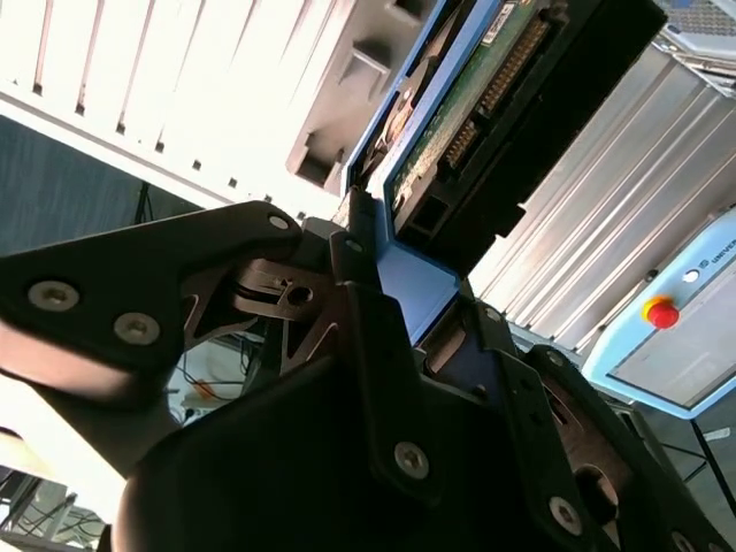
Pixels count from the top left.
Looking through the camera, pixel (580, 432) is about 10.4 centimetres away.
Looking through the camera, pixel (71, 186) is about 131.3 centimetres away.
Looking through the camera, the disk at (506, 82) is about 10.9 centimetres away.
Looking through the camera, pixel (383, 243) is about 12.7 centimetres away.
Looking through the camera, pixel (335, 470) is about 6.5 centimetres away.
